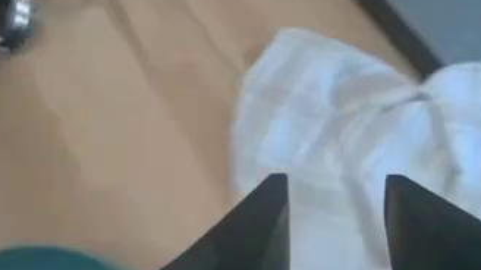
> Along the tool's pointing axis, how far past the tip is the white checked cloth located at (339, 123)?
31.0 centimeters.
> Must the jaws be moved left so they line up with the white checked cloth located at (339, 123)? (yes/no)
No.
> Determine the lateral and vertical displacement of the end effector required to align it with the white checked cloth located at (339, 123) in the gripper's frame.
3.4 centimeters right and 9.5 centimeters down.
